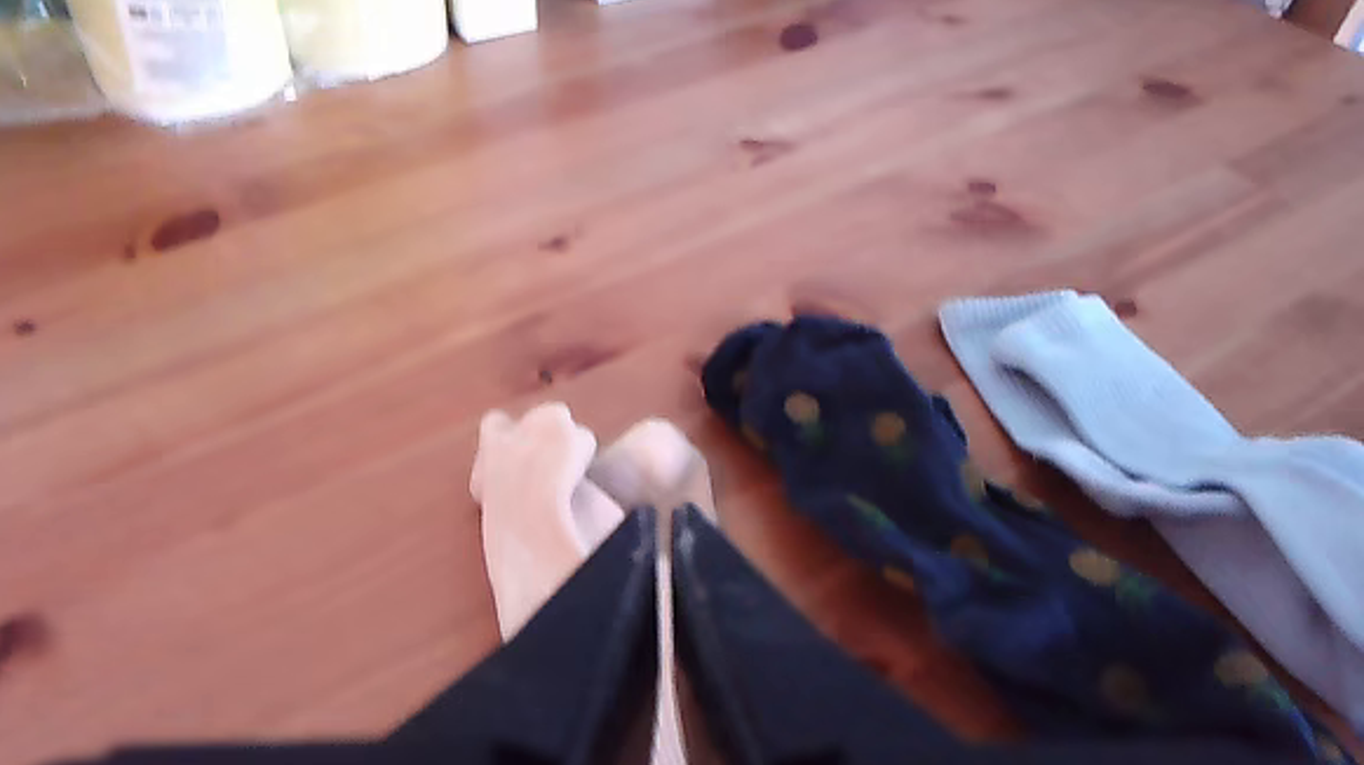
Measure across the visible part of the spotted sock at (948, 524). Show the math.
Physical span ≈ 21.3 cm
Endpoints: (728, 336), (1187, 728)
Apparent span = √((1187 - 728)² + (728 - 336)²) = 604 px
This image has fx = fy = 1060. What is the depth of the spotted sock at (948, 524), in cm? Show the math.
Depth = focal length · physical span / apparent span = 1060 · 21.3 / 604 = 37.4 cm
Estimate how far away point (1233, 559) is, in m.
0.38
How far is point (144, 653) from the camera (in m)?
0.37
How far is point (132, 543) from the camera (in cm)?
40.2
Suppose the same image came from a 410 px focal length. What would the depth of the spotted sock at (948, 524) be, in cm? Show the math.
Depth = focal length · physical span / apparent span = 410 · 21.3 / 604 = 14.5 cm
